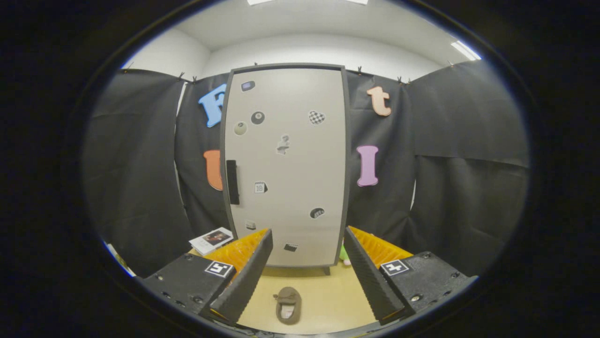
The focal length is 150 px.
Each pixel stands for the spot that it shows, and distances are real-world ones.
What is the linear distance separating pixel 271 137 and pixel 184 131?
979mm

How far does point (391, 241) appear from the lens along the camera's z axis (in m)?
1.122

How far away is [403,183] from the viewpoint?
40.23 inches

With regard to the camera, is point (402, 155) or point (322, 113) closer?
point (322, 113)

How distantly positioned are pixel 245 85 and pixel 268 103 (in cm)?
12.2

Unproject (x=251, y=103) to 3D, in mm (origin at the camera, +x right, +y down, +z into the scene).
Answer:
(-160, -246, 396)

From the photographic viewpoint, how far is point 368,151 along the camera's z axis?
3.246 feet

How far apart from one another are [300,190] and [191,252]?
83.5cm

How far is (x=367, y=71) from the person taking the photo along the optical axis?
2.964 feet

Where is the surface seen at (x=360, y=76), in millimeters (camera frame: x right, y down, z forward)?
(441, -899, 917)

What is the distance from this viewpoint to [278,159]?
0.425 meters

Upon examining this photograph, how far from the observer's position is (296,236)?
1.567 ft

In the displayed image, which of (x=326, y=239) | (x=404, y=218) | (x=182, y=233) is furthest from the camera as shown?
(x=404, y=218)

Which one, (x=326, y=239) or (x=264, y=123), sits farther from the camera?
(x=326, y=239)

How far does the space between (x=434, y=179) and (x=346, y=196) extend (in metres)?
0.867

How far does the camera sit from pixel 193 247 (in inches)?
22.18

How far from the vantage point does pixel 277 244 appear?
1.585 ft

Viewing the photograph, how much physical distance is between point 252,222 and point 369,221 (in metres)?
0.943

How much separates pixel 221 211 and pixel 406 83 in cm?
192.2

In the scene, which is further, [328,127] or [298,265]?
[298,265]

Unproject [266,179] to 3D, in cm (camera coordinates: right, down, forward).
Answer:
(-10.9, 1.5, 43.5)

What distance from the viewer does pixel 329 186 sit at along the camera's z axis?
0.446 metres

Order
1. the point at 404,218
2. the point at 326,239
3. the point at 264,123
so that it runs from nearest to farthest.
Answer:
the point at 264,123, the point at 326,239, the point at 404,218
